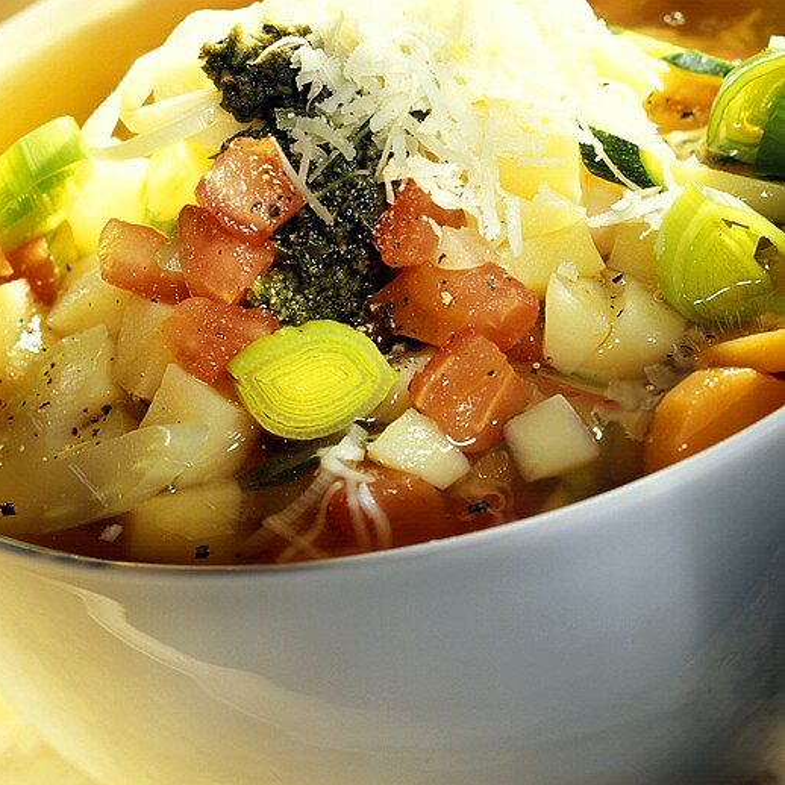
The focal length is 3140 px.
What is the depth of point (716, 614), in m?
0.34
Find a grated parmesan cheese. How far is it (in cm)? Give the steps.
Position in the image: (458, 73)
Edge pixels: (241, 23), (641, 106)
Size in the image = sqrt((641 - 241)^2 + (106 - 23)^2) = 409 px
Real size ≈ 4.8 cm
Distance from the camera = focal length * real size / size in the image = 3140 * 4.8 / 409 = 36.9 cm
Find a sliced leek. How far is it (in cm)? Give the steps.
Position in the image: (312, 379)
Edge pixels: (237, 385), (393, 373)
Size in the image = sqrt((393 - 237)^2 + (385 - 373)^2) = 156 px
Real size ≈ 1.8 cm
Distance from the camera = focal length * real size / size in the image = 3140 * 1.8 / 156 = 36.2 cm
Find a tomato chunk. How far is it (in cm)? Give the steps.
Position in the image: (456, 305)
Edge pixels: (370, 302), (540, 308)
Size in the image = sqrt((540 - 370)^2 + (308 - 302)^2) = 170 px
Real size ≈ 1.9 cm
Distance from the camera = focal length * real size / size in the image = 3140 * 1.9 / 170 = 35.1 cm
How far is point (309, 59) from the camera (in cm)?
36.5
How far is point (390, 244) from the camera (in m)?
0.36
